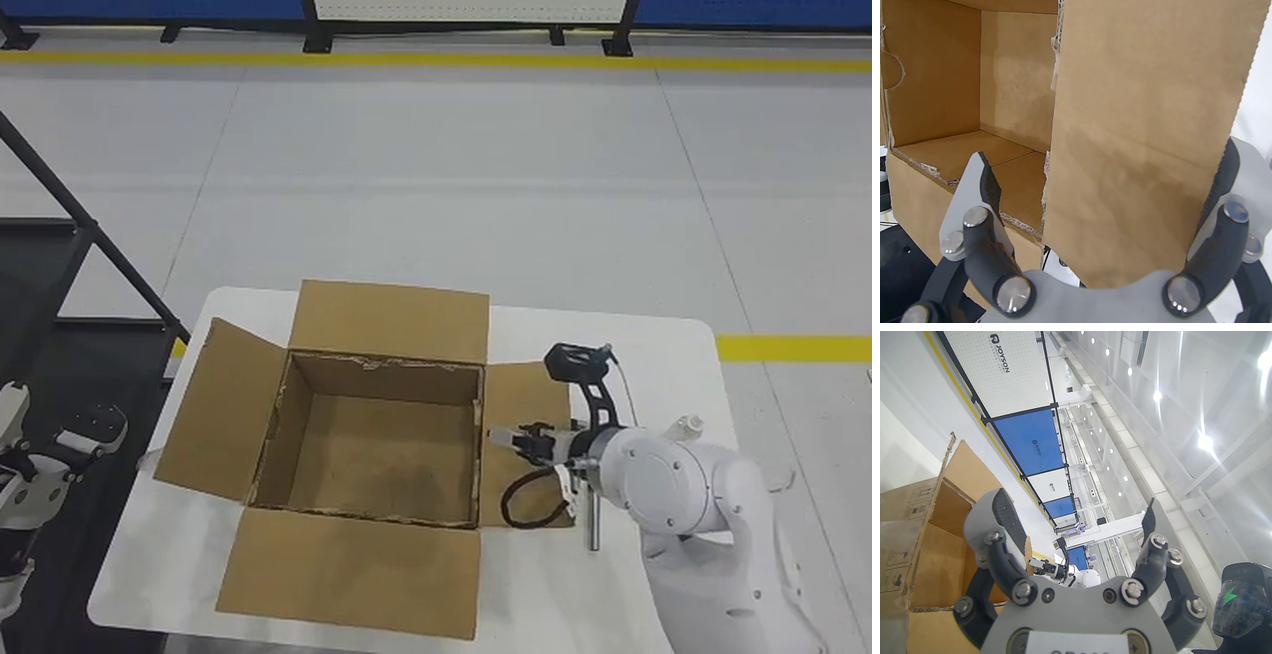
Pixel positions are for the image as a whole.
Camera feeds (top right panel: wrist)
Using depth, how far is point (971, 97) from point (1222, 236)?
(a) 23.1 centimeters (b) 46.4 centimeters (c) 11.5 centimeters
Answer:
b
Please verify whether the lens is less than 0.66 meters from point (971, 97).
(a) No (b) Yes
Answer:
b
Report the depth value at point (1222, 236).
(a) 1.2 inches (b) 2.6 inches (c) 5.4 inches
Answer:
b
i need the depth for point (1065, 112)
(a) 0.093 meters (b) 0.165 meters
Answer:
b
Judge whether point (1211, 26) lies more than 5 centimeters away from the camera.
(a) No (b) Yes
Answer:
b
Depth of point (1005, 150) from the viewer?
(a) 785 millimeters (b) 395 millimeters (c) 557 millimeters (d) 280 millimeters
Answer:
b
